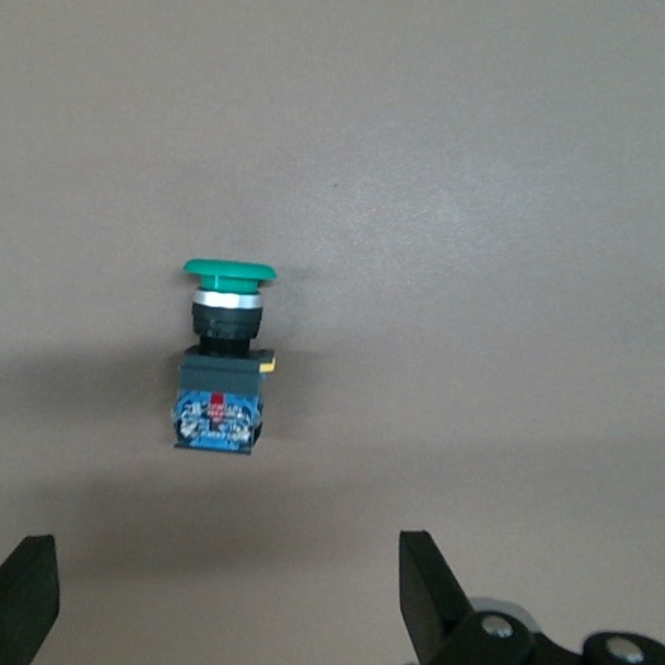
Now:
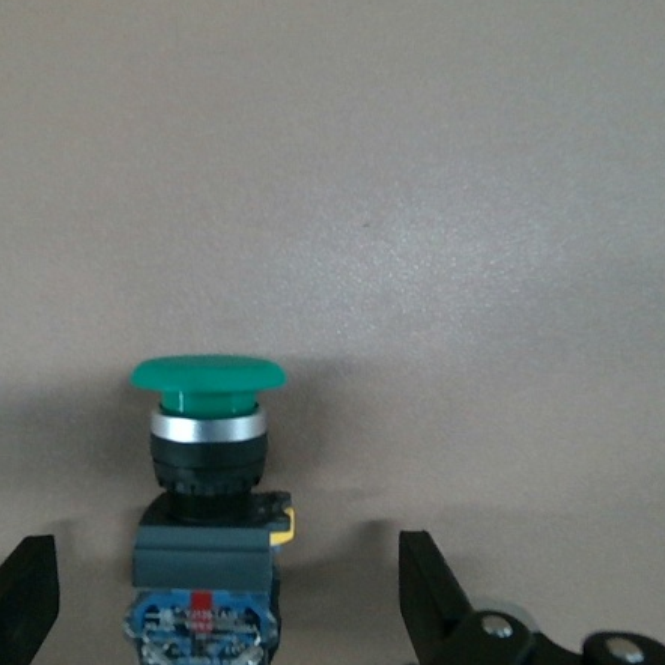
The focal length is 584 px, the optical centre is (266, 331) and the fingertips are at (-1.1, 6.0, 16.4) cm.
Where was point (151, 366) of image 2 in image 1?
[196, 261]
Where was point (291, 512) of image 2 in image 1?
[273, 356]
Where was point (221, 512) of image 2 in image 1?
[232, 352]
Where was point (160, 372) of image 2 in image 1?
[202, 264]
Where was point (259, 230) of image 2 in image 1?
[267, 184]
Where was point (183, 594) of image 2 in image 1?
[207, 394]
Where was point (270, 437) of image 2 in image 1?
[263, 313]
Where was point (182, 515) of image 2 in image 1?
[209, 351]
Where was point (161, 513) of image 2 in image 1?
[196, 350]
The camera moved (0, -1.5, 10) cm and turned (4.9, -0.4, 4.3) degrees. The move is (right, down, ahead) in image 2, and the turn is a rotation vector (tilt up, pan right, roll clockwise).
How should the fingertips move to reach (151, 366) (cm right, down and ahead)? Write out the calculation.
Match in image 1: (196, 261)
Lens distortion: small
Without the rotation = (196, 261) rotated by (-4.9, 0.4, -4.3) degrees = (197, 317)
Shift in y = 317 − 366 = -49 px
Pixels from centre = 317 − 331 = -14 px
Depth = (focal length × move down − pixels from centre × move ahead) ÷ shift = (584 × (-1.5) − (-14) × 10) ÷ (-49) = (-876 − (-140)) ÷ (-49) = -736 ÷ (-49) = 15.0 cm
Right of the camera = (x − centre x) × depth ÷ focal length = (151 − 266) × 15.0 ÷ 584 = -3.0 cm
Down from the camera = (y − centre y) × depth ÷ focal length = (366 − 331) × 15.0 ÷ 584 = 0.9 cm
From the fingertips = (right, down, depth) − fingertips = (-3.0, 0.9, 15.0) − (-1.1, 6.0, 16.4) = (-1.9, -5.1, -1.4) cm
Would the fingertips close on that exact spot? no
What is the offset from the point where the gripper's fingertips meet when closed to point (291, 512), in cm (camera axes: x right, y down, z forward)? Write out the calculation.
Match in image 1: (273, 356)
Lens distortion: small
Without the rotation = (273, 356) rotated by (-4.9, 0.4, -4.3) degrees = (281, 406)
Shift in y = 406 − 512 = -106 px
Pixels from centre = 406 − 331 = 75 px
Depth = (focal length × move down − pixels from centre × move ahead) ÷ shift = (584 × (-1.5) − 75 × 10) ÷ (-106) = (-876 − 750) ÷ (-106) = -1626 ÷ (-106) = 15.3 cm
Right of the camera = (x − centre x) × depth ÷ focal length = (291 − 266) × 15.3 ÷ 584 = 0.7 cm
Down from the camera = (y − centre y) × depth ÷ focal length = (512 − 331) × 15.3 ÷ 584 = 4.7 cm
From the fingertips = (right, down, depth) − fingertips = (0.7, 4.7, 15.3) − (-1.1, 6.0, 16.4) = (1.8, -1.3, -1.1) cm
Would the fingertips close on that exact spot? maybe
